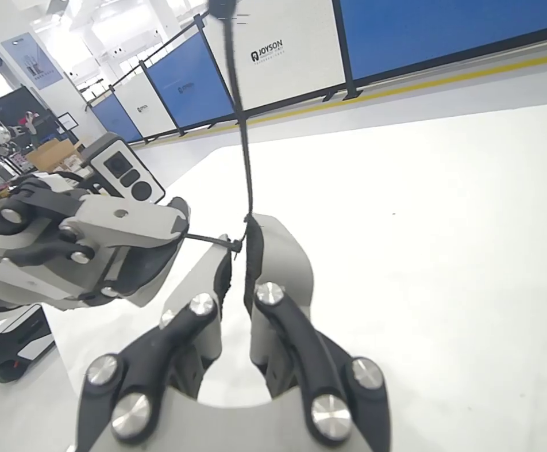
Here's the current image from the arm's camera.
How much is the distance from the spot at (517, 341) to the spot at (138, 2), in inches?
258.5 in
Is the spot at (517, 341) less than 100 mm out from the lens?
no
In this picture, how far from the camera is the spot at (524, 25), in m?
1.675 m
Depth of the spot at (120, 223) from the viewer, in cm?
14.0 cm
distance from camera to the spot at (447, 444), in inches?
6.1 in
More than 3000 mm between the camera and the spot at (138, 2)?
yes
